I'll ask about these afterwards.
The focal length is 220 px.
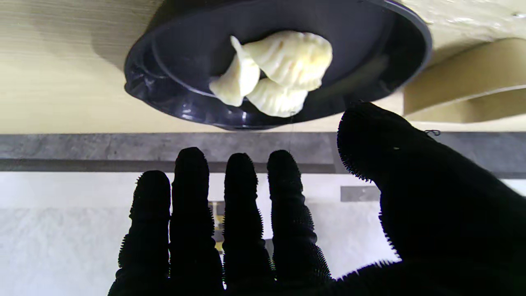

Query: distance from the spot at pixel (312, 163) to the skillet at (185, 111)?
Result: Approximately 33.5 centimetres.
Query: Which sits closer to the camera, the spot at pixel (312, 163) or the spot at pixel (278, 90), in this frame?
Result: The spot at pixel (278, 90).
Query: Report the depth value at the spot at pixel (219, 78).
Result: Approximately 22.0 centimetres.
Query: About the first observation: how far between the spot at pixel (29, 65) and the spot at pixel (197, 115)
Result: Approximately 14.6 centimetres.
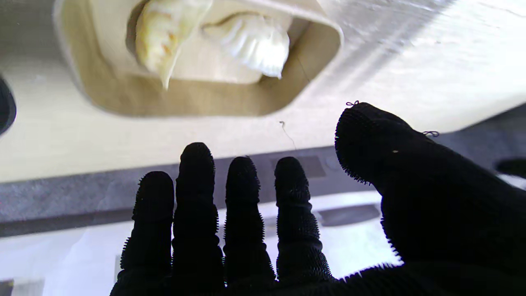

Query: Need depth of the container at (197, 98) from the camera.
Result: Approximately 20.2 centimetres.
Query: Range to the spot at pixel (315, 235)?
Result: Approximately 10.6 centimetres.
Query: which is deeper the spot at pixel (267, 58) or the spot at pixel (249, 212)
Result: The spot at pixel (267, 58).
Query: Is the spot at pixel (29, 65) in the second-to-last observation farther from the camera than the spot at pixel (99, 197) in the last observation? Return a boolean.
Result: False
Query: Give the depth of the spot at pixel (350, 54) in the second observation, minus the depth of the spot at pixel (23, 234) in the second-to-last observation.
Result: -13.1 centimetres.
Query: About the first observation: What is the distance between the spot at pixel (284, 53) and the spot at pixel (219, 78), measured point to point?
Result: Approximately 8.1 centimetres.
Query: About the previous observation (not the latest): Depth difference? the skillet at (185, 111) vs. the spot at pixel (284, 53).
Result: Approximately 7.8 centimetres.
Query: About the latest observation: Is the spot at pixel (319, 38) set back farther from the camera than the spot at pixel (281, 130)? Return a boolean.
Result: False
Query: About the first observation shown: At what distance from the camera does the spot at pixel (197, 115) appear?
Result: Approximately 25.2 centimetres.
